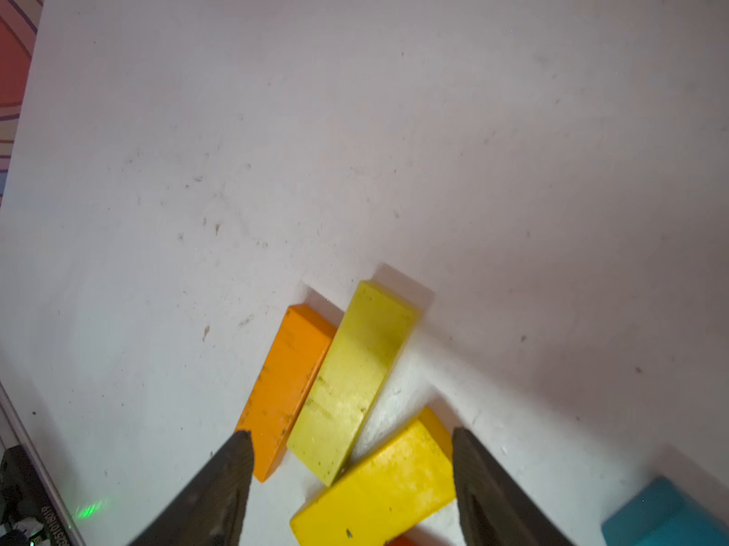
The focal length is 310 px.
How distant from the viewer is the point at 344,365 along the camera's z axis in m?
0.145

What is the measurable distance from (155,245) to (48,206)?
0.166 m

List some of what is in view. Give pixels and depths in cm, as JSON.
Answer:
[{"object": "brighter yellow block", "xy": [382, 487], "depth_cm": 13.6}, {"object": "orange block", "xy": [285, 387], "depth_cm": 15.7}, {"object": "light blue block", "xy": [657, 515], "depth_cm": 9.9}]

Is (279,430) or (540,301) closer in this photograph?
(540,301)

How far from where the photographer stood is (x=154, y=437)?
8.58 inches

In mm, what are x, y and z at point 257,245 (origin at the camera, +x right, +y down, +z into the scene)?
(-64, -15, 180)

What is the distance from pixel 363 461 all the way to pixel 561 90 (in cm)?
16.9

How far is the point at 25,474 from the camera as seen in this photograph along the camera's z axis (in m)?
0.283

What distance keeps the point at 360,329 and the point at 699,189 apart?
131 millimetres

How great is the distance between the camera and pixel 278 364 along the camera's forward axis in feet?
0.519

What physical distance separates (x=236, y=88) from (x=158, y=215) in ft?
0.333

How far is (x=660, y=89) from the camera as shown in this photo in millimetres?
110

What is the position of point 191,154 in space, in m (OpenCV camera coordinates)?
(-0.117, -0.074, 0.204)

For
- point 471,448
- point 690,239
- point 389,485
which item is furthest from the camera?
point 389,485

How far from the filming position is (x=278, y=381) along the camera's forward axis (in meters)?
0.158

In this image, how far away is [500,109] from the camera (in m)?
0.129

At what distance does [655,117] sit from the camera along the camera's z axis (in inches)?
4.33

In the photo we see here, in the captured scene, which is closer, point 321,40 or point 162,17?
point 321,40
